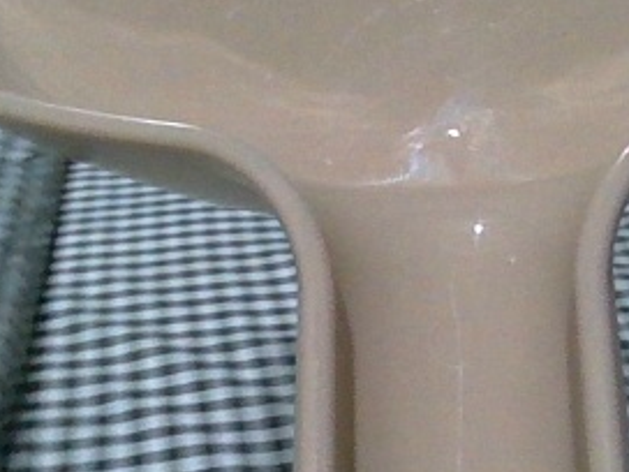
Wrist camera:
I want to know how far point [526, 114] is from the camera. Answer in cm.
15.2 centimetres from the camera.
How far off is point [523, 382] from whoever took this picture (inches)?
Depth: 3.5 inches.
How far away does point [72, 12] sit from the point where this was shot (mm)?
Point [72, 12] sits about 174 millimetres away.
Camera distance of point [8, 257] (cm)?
Roughly 60.5 centimetres from the viewpoint.
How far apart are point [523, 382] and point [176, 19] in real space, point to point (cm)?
Best guess: 10.7 centimetres.
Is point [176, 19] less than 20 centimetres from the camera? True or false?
true
